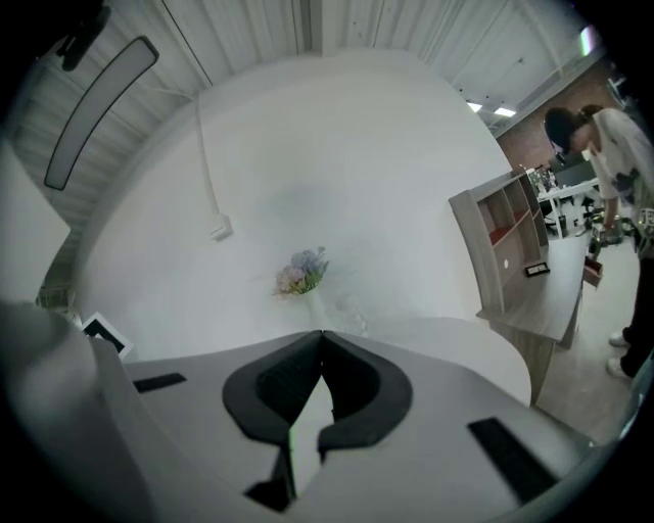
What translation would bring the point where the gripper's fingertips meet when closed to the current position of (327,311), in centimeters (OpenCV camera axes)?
(1.6, 11.5, 35.6)

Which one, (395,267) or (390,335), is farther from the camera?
(395,267)

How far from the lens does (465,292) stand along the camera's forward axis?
1.940 feet

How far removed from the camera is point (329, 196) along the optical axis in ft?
1.986

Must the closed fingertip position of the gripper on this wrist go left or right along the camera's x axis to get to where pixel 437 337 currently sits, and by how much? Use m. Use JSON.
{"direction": "right", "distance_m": 0.268}

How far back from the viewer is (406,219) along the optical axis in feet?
1.987

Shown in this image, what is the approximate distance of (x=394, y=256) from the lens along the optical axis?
598 millimetres

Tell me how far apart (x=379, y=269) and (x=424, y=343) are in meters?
0.340

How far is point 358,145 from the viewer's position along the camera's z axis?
0.617 metres

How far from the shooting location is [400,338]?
1.159ft

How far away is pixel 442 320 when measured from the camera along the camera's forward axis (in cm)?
32.6

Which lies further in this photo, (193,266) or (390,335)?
(193,266)

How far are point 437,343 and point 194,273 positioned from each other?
90.9cm

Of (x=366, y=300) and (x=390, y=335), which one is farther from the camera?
(x=366, y=300)

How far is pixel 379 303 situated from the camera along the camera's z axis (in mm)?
587

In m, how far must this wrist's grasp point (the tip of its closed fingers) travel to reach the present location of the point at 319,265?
0.342

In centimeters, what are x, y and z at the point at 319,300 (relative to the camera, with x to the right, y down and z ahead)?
(-1.6, 13.7, 46.9)

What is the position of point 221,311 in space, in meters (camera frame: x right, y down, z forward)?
(-0.449, 0.236, 0.578)

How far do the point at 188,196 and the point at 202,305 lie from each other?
1.785ft

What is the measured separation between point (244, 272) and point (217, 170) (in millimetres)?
526

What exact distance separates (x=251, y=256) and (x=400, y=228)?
62.3 centimetres

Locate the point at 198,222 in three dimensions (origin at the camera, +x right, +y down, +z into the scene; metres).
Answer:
(-0.586, -0.162, 0.594)

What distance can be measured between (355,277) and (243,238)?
0.480 m

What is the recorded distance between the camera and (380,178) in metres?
0.612

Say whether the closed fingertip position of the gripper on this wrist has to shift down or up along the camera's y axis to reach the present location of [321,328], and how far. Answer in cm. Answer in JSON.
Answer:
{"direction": "down", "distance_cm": 16.5}
